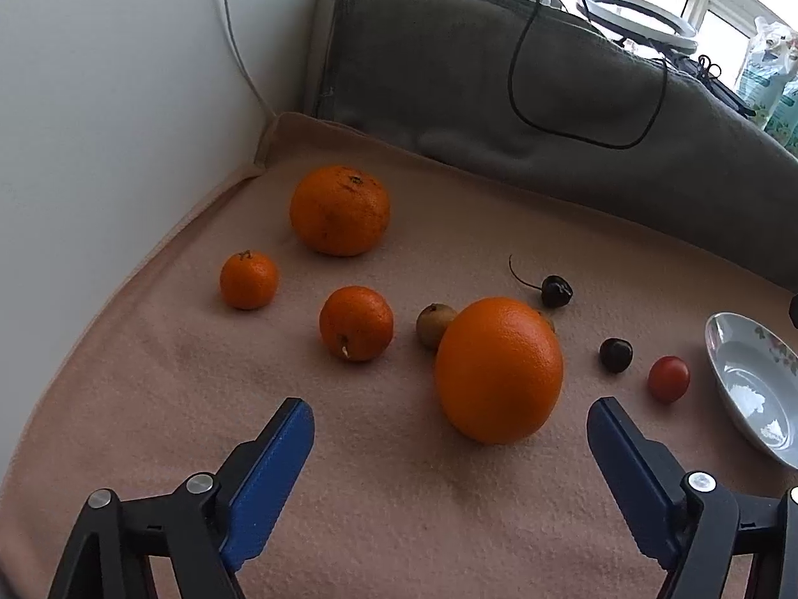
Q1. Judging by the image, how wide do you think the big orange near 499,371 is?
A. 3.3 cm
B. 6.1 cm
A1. B

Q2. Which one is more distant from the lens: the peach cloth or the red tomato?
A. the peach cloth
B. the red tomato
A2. B

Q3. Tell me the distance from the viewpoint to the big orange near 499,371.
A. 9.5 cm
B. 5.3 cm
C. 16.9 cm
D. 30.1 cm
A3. C

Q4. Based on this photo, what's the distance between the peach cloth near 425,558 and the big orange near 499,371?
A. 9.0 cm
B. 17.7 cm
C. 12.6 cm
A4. A

